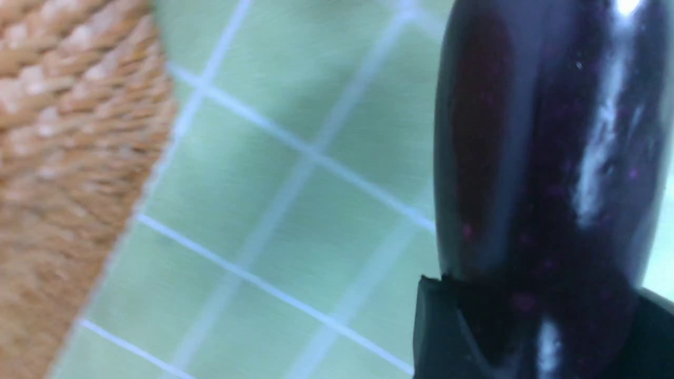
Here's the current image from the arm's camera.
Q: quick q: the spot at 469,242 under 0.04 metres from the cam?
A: No
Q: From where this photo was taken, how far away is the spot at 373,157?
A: About 0.149 metres
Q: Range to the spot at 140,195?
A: About 0.153 metres
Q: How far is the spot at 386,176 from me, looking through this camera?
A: About 0.150 metres
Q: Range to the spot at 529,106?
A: About 0.074 metres
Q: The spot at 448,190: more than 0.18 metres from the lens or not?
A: No
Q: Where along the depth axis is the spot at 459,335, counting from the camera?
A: About 0.088 metres
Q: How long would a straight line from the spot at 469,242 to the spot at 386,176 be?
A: About 0.066 metres
